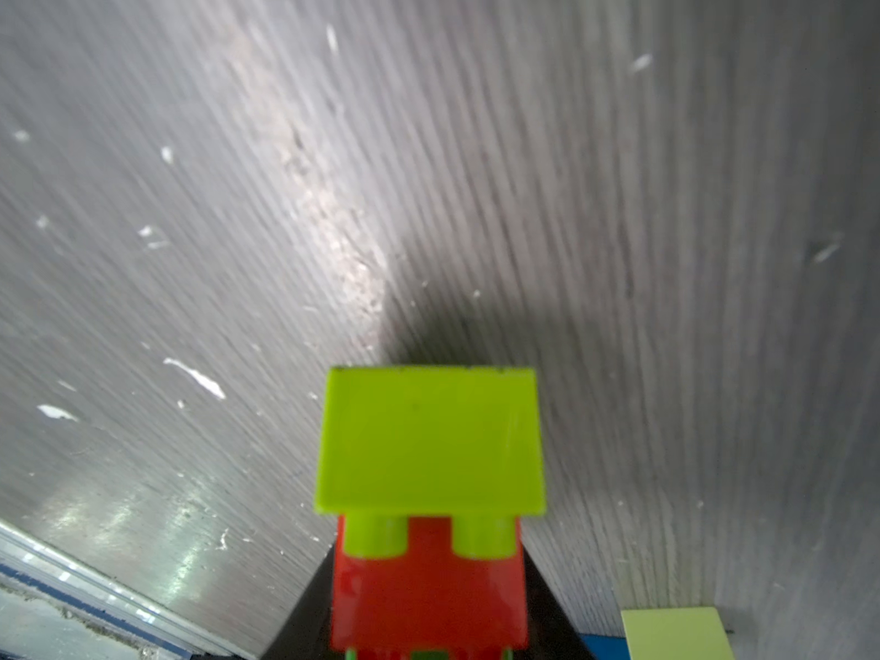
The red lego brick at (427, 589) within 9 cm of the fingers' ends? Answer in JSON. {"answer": true}
